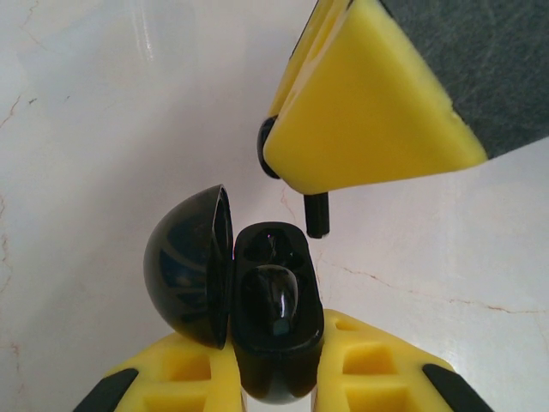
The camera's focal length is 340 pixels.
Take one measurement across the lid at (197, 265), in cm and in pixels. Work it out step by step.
Actual span ≈ 2.0 cm
Opposite edges: (144, 264), (231, 266)
Span in the image = √((231 - 144)² + (266 - 264)²) = 87 px
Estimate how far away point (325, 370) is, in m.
0.061
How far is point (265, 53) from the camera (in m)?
0.344
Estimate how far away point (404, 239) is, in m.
0.224
